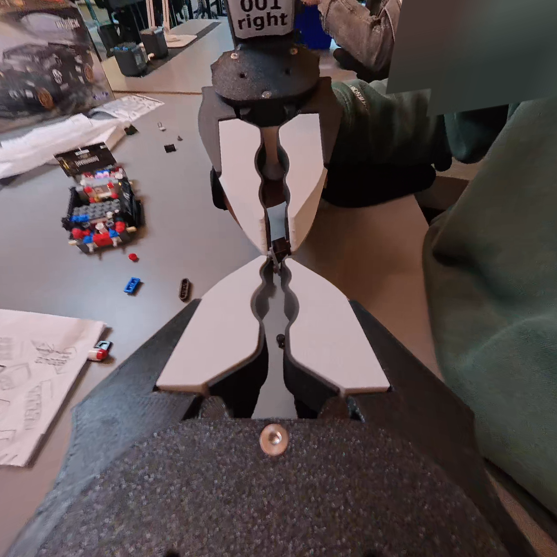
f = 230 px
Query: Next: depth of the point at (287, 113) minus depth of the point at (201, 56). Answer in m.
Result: Roughly -0.592 meters.
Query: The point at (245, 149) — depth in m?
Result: 0.147 meters or so.
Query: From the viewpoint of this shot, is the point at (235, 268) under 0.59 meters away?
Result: yes
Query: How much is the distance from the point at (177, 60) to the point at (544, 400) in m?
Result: Straight line: 1.055 meters.
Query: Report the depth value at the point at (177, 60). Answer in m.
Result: 0.723 meters or so.
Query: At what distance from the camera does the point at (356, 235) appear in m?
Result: Looks like 0.272 meters.
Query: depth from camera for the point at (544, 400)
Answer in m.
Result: It's 0.125 meters away.
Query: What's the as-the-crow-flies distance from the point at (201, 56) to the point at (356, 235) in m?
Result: Best guess: 0.881 meters.
